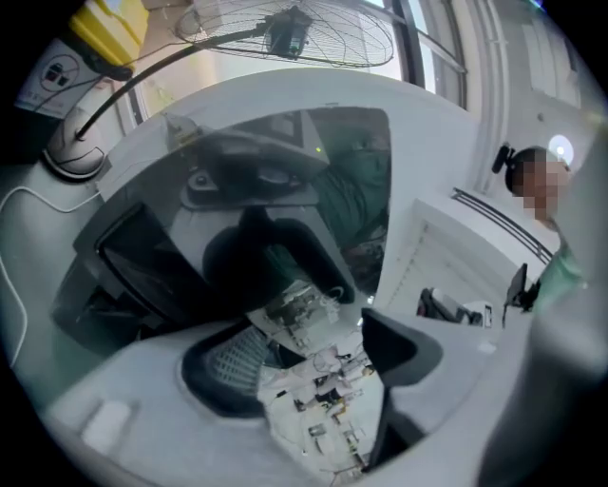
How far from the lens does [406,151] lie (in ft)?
3.260

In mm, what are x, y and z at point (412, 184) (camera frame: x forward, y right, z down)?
(1256, 1088, -605)

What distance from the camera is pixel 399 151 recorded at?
0.976 m

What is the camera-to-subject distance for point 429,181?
4.379 feet

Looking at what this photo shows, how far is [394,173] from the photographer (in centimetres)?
109.9

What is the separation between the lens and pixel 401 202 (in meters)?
1.354

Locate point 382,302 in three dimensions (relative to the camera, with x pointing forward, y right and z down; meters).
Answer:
(2.995, 1.712, 1.436)

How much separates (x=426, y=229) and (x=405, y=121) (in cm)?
151.4

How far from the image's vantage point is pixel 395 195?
126.2 cm

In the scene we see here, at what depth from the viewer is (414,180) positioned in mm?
1232

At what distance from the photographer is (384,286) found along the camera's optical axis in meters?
2.589

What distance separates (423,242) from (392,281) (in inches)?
40.92

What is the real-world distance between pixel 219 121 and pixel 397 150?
126.3 cm

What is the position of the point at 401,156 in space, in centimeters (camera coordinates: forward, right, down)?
(101.0, 79.9, -73.9)

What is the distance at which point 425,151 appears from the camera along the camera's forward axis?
3.476 feet
